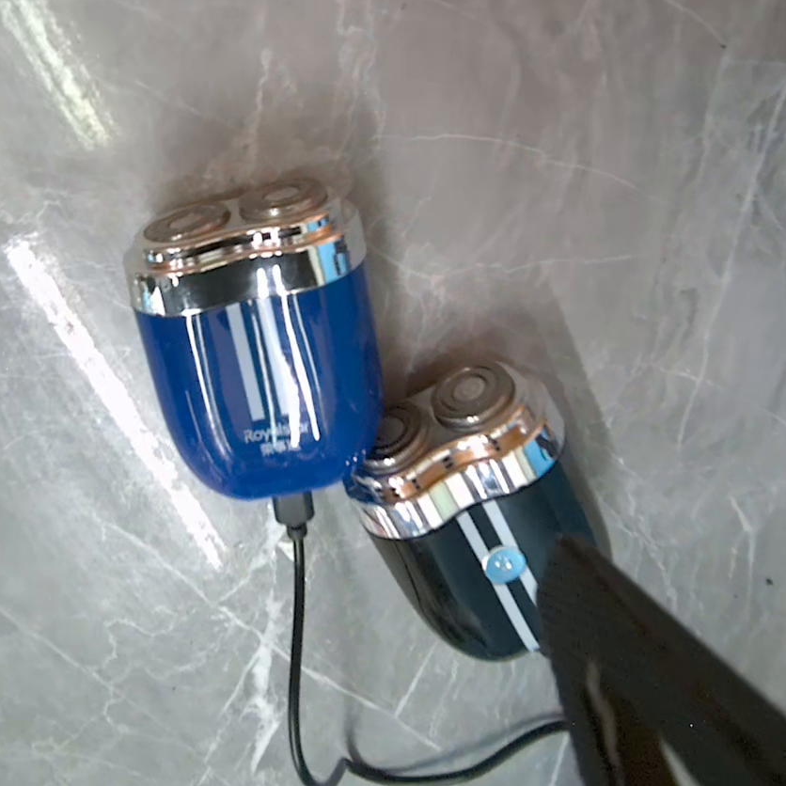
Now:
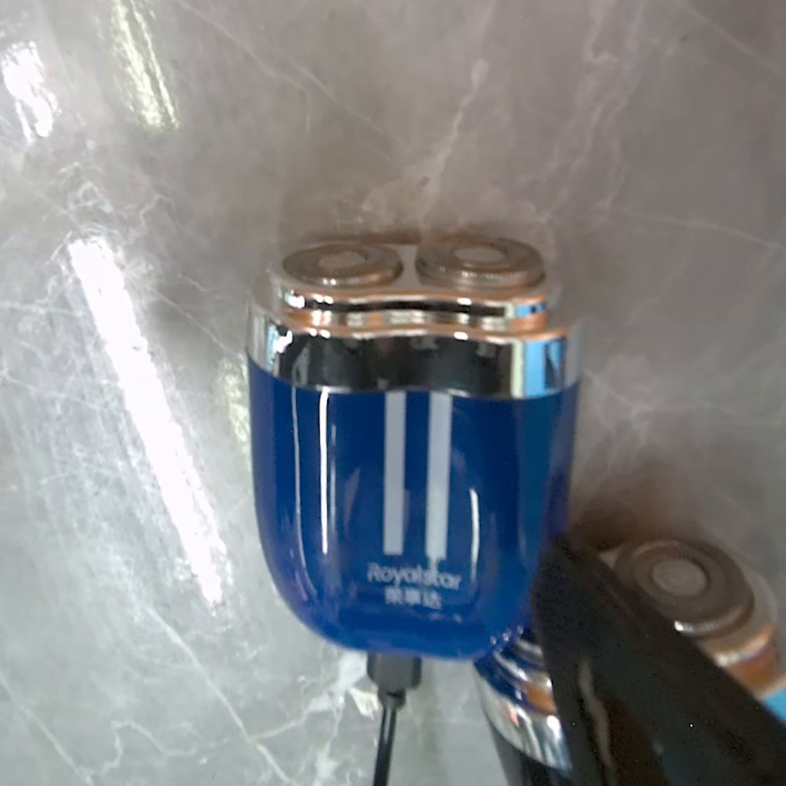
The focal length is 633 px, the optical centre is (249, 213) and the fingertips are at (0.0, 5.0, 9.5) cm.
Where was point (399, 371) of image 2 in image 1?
[233, 288]
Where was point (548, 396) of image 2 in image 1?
[340, 279]
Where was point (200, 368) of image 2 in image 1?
[110, 327]
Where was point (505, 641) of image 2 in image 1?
[356, 463]
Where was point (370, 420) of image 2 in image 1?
[222, 328]
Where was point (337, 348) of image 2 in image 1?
[187, 282]
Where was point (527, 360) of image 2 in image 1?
[321, 258]
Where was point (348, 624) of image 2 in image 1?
[247, 484]
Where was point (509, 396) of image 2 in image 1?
[315, 286]
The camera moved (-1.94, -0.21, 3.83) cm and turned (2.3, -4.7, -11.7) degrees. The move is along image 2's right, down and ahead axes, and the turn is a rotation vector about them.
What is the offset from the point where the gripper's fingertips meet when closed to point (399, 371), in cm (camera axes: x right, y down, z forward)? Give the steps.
Match in image 1: (233, 288)
Lens distortion: small
With the camera's turn undone = (233, 288) rotated by (-2.3, 4.7, 11.7) degrees = (267, 314)
Parallax in x = 267 - 399 = -132 px
Pixels from centre = 267 - 249 = 18 px
Depth = (focal length * move right - pixels from centre * move ahead) / parallax = (633 * (-1.94) - 18 * 3.83) / (-132) = (-1228.02 - 68.94) / (-132) = -1296.96 / (-132) = 9.8 cm
Right of the camera ~ 2.3 cm
Down from the camera ~ 2.3 cm
From the fingertips = (right, down, depth) - fingertips = (2.3, 2.3, 9.8) - (0.0, 5.0, 9.5) = (2.3, -2.7, 0.3) cm
Between the fingers? no
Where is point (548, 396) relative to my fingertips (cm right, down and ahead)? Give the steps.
Match in image 1: (340, 279)
Lens distortion: small
With the camera's turn undone = (340, 279) rotated by (-2.3, 4.7, 11.7) degrees = (376, 329)
Parallax in x = 376 - 548 = -172 px
Pixels from centre = 376 - 249 = 127 px
Depth = (focal length * move right - pixels from centre * move ahead) / parallax = (633 * (-1.94) - 127 * 3.83) / (-172) = (-1228.02 - 486.41) / (-172) = -1714.43 / (-172) = 10.0 cm
Right of the camera ~ 4.7 cm
Down from the camera ~ 2.7 cm
From the fingertips = (right, down, depth) - fingertips = (4.7, 2.7, 10.0) - (0.0, 5.0, 9.5) = (4.7, -2.3, 0.5) cm
Between the fingers? no
